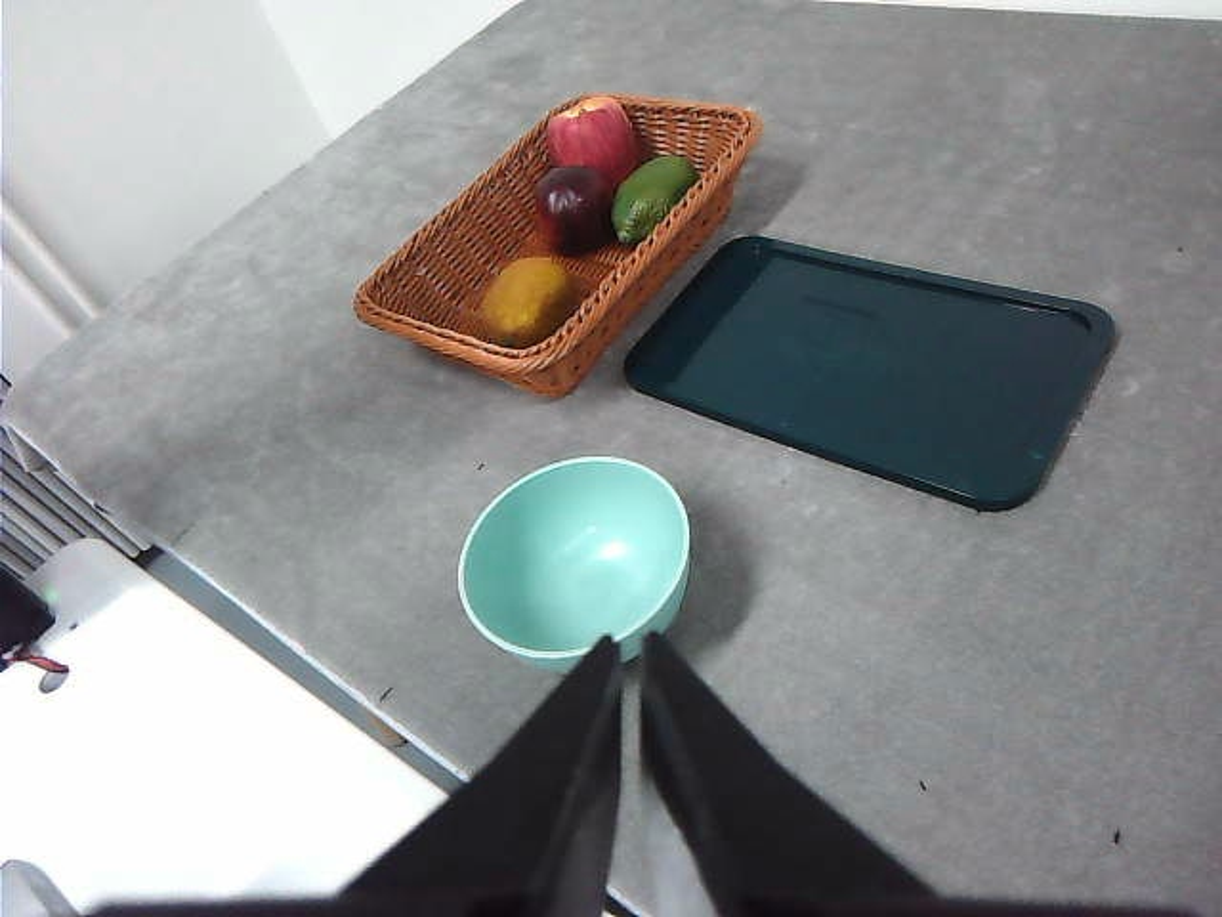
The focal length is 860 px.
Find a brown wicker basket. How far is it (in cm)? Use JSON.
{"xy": [424, 287], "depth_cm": 64.4}
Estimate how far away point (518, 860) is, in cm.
7.1
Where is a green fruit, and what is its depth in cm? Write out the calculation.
Location: (653, 197)
Opposite edges: (615, 232), (682, 157)
Apparent size = √((682 − 615)² + (232 − 157)²) = 101 px
True size ≈ 7.5 cm
Distance = focal length × true size ÷ apparent size = 860 × 7.5 ÷ 101 = 63.9 cm
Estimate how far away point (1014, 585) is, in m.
0.418
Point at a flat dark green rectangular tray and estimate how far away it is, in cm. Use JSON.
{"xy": [869, 365], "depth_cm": 52.9}
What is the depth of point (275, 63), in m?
1.480
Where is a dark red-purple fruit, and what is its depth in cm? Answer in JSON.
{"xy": [569, 201], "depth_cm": 62.6}
